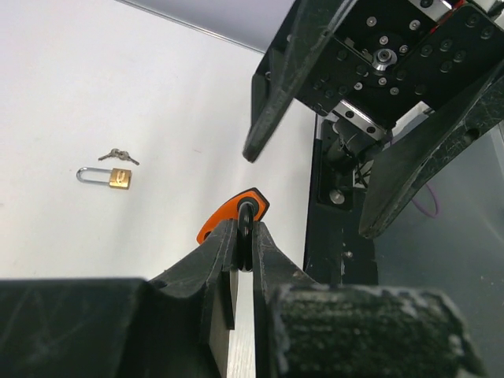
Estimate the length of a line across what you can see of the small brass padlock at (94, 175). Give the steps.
True span ≈ 7.7 cm
Endpoints: (76, 173), (129, 179)
Span in pixels = sqrt((129 - 76)^2 + (179 - 173)^2) = 53 px
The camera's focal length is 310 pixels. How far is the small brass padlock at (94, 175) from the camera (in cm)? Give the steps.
Distance = focal length * true span / span in pixels = 310 * 7.7 / 53 = 45.0 cm
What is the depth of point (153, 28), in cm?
62.5
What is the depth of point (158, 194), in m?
0.476
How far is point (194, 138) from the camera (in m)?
0.539
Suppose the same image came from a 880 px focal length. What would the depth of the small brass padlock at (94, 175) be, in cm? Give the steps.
Distance = focal length * true span / span in pixels = 880 * 7.7 / 53 = 127.8 cm
